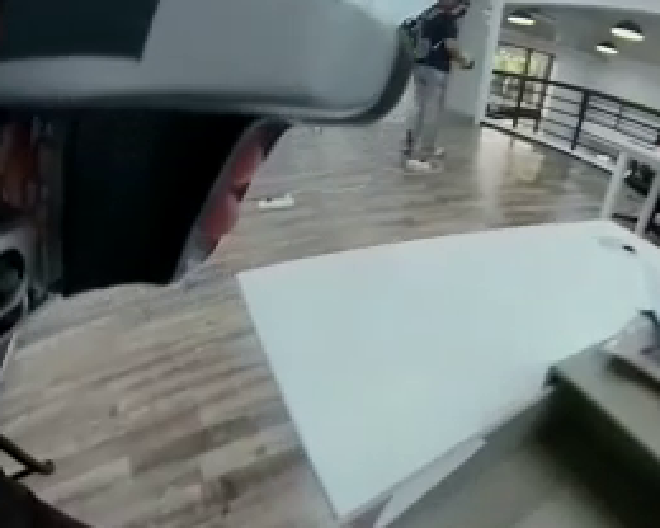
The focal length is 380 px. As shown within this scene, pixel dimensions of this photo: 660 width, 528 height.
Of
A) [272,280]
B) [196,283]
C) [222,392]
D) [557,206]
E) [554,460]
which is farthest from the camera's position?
[557,206]

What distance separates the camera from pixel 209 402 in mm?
1234

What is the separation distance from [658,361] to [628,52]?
251.97 inches

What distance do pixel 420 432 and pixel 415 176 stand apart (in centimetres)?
336.3

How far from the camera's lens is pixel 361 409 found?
240 mm

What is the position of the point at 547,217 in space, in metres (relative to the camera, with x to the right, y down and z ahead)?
(1.584, -0.441, 2.677)

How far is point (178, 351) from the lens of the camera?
1478mm

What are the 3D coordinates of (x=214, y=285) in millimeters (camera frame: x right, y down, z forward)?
(-528, 85, 1877)

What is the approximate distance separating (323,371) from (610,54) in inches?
256.41

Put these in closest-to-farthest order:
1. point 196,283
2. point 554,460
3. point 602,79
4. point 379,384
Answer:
point 554,460 < point 379,384 < point 196,283 < point 602,79

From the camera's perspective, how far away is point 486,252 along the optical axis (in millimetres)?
436

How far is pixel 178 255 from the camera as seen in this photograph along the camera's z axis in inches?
5.06

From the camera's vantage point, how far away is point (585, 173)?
3.975 metres

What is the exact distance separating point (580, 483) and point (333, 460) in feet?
0.478

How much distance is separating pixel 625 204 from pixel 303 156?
3050 mm

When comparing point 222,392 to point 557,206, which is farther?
point 557,206

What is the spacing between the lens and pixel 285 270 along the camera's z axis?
41.3 centimetres

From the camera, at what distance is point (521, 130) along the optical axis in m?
5.234

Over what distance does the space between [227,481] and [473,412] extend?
959 mm

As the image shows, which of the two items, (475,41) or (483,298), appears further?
(475,41)

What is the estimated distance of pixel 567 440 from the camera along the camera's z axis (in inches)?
7.11

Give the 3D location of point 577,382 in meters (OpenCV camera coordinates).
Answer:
(0.118, 0.053, 0.154)

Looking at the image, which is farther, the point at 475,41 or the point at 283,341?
the point at 475,41
